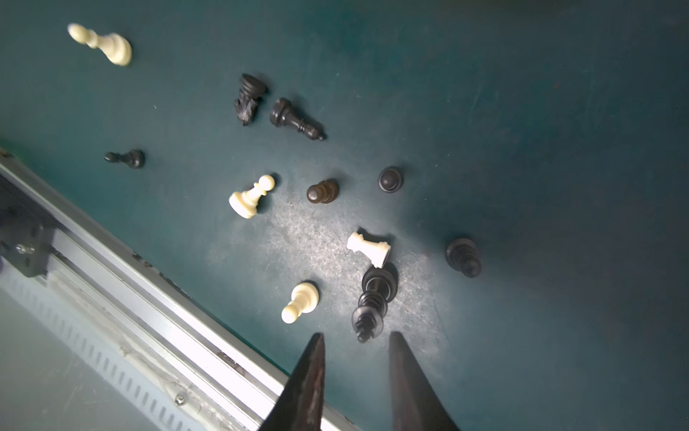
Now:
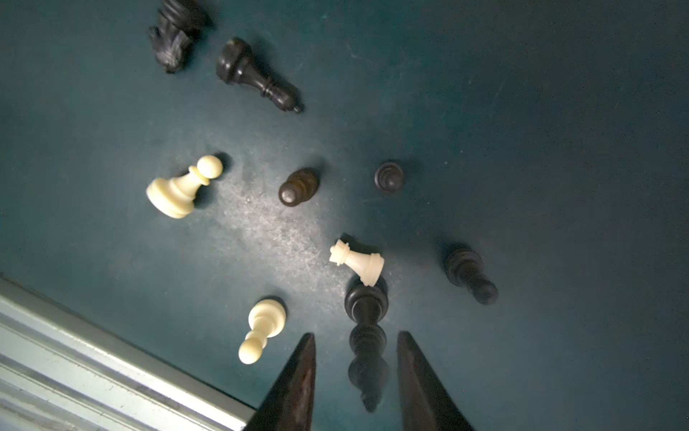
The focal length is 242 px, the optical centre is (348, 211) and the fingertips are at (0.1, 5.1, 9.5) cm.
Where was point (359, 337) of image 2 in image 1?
[367, 299]
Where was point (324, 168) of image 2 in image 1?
[342, 178]
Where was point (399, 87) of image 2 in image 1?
[393, 112]
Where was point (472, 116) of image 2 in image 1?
[453, 126]
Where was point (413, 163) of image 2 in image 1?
[409, 167]
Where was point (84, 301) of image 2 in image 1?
[189, 283]
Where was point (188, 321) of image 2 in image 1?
[251, 300]
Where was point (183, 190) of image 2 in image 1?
[250, 199]
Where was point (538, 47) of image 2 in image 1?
[504, 65]
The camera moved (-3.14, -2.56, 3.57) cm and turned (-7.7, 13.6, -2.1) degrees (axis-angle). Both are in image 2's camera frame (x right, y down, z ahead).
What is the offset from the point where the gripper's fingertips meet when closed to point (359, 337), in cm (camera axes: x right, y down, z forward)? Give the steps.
In image 1: (367, 299)
Lens distortion: small
Without the rotation = (367, 299) rotated by (7.7, -13.6, 2.1) degrees = (307, 264)
Parallax in y = 264 - 337 = -73 px
Pixels from centre = 264 - 211 = 53 px
Depth = (focal length · move down - pixels from centre · move ahead) / parallax = (242 · (-2.56) - 53 · 3.57) / (-73) = (-619.52 - 189.21) / (-73) = -808.73 / (-73) = 11.1 cm
Right of the camera ≈ 0.5 cm
Down from the camera ≈ 5.4 cm
From the fingertips = (right, down, depth) - fingertips = (0.5, 5.4, 11.1) - (0.1, 5.1, 9.5) = (0.4, 0.3, 1.6) cm
Would the fingertips close on that exact spot? maybe
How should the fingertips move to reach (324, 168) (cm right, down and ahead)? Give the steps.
In image 1: (342, 178)
Lens distortion: small
Without the rotation = (342, 178) rotated by (7.7, -13.6, 2.1) degrees = (284, 141)
Parallax in x = 284 - 324 = -40 px
Pixels from centre = 284 - 348 = -64 px
Depth = (focal length · move right - pixels from centre · move ahead) / parallax = (242 · (-3.14) - (-64) · 3.57) / (-40) = (-759.88 - (-228.48)) / (-40) = -531.4 / (-40) = 13.3 cm
Right of the camera ≈ -1.3 cm
Down from the camera ≈ -2.2 cm
From the fingertips = (right, down, depth) - fingertips = (-1.3, -2.2, 13.3) - (0.1, 5.1, 9.5) = (-1.4, -7.3, 3.8) cm
Would the fingertips close on that exact spot? no
